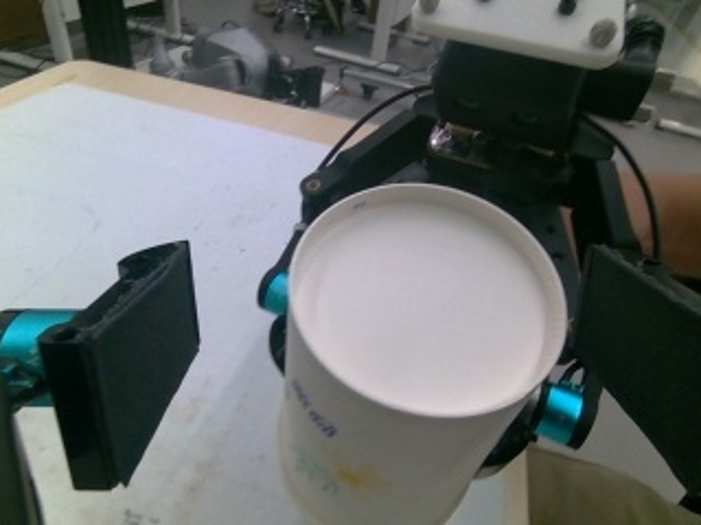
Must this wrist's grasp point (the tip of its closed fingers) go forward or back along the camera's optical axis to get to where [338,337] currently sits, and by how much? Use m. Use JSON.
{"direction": "back", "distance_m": 0.028}

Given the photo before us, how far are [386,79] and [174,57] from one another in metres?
1.02

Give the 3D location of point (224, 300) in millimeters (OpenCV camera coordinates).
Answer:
(-83, 25, 311)

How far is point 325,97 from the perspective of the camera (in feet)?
7.06

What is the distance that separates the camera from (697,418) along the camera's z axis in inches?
2.69

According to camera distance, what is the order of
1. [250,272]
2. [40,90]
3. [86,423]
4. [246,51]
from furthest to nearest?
1. [246,51]
2. [40,90]
3. [250,272]
4. [86,423]

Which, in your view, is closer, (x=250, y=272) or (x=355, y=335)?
(x=355, y=335)

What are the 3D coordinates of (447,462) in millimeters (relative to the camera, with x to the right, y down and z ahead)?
(18, 37, 88)

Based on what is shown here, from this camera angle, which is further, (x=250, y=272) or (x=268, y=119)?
(x=268, y=119)

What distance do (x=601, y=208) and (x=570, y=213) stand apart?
16mm

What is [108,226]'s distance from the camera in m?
0.35

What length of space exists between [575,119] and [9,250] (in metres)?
0.35

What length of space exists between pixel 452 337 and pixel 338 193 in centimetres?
9.9

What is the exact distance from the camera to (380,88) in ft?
7.75

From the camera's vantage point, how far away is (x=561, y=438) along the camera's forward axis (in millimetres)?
131

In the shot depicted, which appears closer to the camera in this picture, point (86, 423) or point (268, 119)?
point (86, 423)

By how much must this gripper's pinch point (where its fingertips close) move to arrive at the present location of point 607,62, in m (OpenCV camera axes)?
(0.055, -0.056, 0.002)

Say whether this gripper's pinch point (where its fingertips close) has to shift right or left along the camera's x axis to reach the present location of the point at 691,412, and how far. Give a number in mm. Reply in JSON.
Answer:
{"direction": "right", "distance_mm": 42}

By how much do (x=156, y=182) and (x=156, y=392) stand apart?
0.36m

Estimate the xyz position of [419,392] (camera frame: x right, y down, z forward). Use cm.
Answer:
(1.2, 2.2, 8.1)

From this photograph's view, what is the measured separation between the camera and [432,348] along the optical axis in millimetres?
86

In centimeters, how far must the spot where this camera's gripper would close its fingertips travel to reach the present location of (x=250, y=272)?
23.6

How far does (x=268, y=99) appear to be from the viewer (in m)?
1.95

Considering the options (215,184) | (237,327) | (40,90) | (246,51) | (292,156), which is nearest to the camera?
(237,327)

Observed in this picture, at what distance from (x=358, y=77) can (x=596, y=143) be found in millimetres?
2330

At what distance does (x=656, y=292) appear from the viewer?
0.08 metres

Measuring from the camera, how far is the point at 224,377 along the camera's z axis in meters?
0.27
